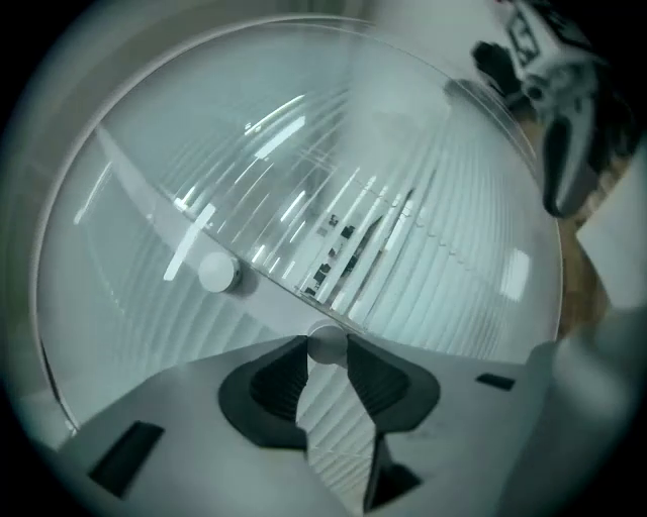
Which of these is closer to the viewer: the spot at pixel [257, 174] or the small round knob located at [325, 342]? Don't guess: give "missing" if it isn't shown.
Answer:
small round knob located at [325, 342]
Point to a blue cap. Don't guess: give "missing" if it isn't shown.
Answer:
missing
